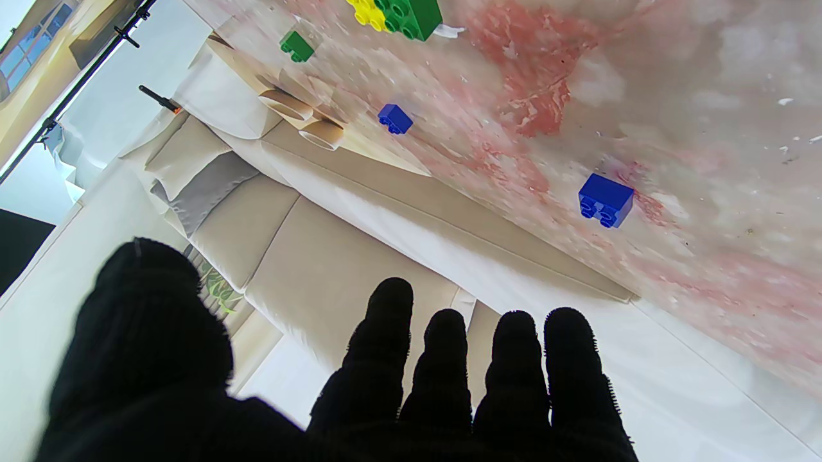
Fingers open to 68 mm. Is the small blue brick at (x=606, y=197) too wide for them? Answer yes or no. No.
How must the green brick at (x=424, y=21) translate in the camera frame (left/right, up/down, forward/back) to arrive where the small blue brick at (x=606, y=197) is? Right: 131 mm, down: 100 mm, forward: 42 mm.
